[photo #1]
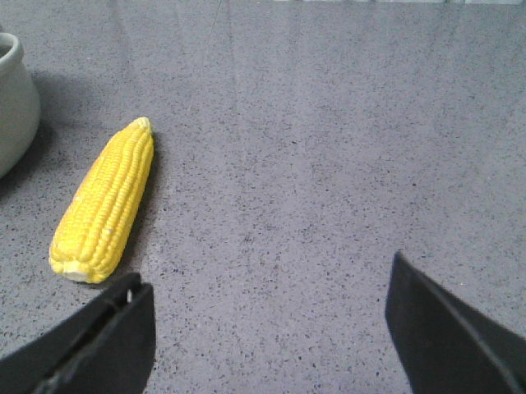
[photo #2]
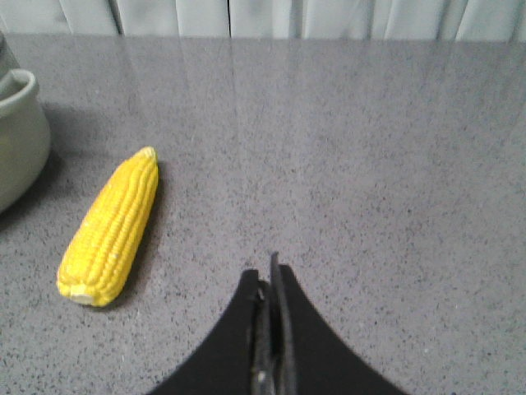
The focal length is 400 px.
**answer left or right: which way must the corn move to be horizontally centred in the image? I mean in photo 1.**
right

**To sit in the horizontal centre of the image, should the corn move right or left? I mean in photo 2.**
right

